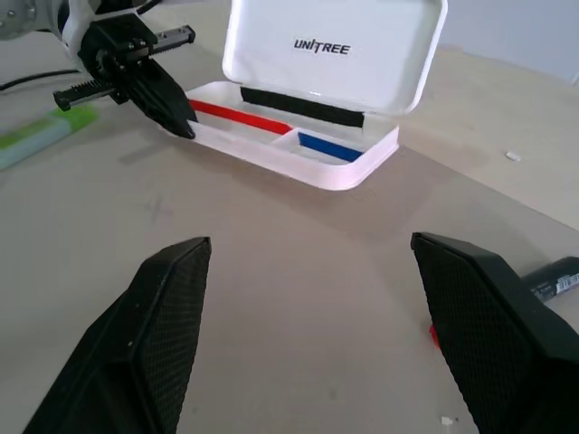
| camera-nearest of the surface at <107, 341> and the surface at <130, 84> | the surface at <107, 341> |
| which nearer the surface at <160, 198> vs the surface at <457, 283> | the surface at <457, 283> |
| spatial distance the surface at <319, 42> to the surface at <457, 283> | 12 inches |
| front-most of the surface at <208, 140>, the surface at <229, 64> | the surface at <208, 140> |
